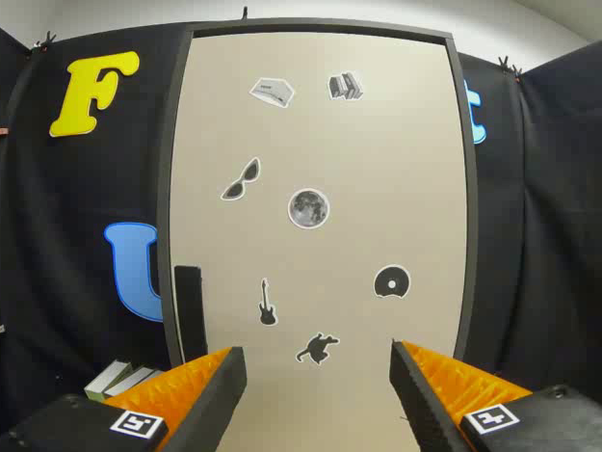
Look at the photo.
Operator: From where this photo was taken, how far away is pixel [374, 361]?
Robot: 14 inches
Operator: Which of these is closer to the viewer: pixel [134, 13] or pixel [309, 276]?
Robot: Pixel [309, 276]
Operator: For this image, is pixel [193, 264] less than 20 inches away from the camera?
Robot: Yes
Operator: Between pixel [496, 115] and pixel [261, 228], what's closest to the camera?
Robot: Pixel [261, 228]
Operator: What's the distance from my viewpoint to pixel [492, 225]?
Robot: 33 inches
